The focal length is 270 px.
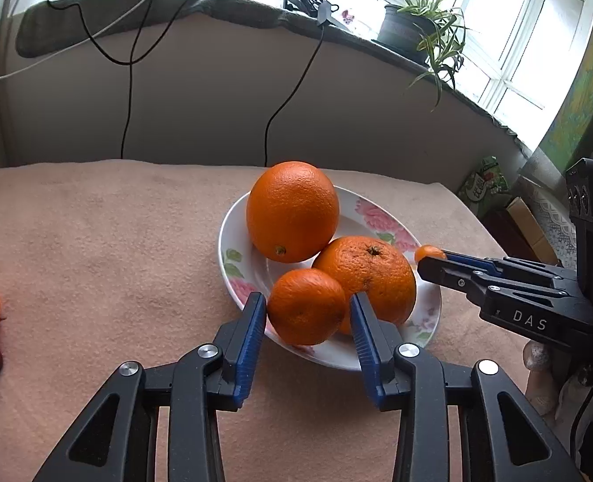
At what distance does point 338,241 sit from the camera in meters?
0.176

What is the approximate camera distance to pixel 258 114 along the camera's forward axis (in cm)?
38.9

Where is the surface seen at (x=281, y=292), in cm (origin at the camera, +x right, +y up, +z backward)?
(-0.6, -2.1, -10.9)

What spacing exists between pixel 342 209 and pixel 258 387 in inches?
6.97

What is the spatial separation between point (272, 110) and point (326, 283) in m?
0.363

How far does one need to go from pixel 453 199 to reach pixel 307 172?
1.244 ft

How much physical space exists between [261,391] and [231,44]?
39.7 cm

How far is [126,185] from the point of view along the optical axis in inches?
8.52

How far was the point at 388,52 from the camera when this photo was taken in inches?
14.92

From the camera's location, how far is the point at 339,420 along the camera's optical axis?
0.442ft

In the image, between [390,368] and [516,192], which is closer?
[390,368]

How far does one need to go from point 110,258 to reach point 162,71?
277 mm

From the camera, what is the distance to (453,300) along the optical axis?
0.794ft

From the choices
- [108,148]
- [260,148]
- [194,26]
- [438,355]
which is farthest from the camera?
[260,148]

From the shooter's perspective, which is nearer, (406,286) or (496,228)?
(406,286)

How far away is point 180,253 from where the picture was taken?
19.0cm

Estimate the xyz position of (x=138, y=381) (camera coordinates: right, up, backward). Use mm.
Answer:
(-45, -40, -61)

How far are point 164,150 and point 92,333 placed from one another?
1.072ft

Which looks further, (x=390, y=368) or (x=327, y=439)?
(x=327, y=439)

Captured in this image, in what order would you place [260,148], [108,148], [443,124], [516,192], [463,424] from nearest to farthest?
[463,424] < [108,148] < [260,148] < [443,124] < [516,192]

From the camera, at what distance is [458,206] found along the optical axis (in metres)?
0.419

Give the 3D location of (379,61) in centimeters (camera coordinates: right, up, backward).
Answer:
(14.3, 31.5, -38.5)

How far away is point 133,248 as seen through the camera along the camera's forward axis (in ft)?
0.583
